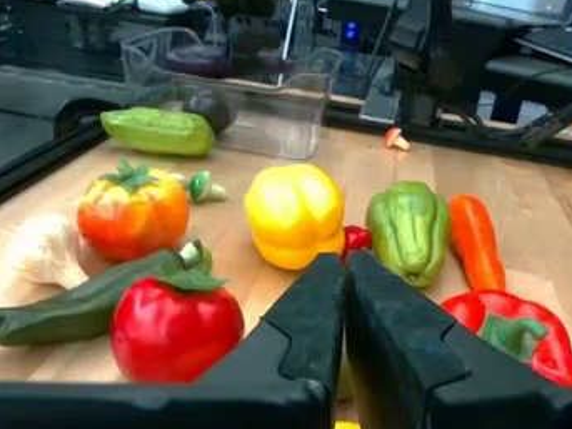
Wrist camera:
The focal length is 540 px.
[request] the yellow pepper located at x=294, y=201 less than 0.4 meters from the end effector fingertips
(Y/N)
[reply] Y
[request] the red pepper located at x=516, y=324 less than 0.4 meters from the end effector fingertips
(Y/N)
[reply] Y
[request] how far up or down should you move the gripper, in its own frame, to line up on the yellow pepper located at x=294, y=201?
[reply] down by 0.099 meters
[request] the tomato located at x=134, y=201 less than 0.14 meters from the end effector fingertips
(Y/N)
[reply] N
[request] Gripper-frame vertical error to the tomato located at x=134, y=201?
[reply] down by 0.093 meters
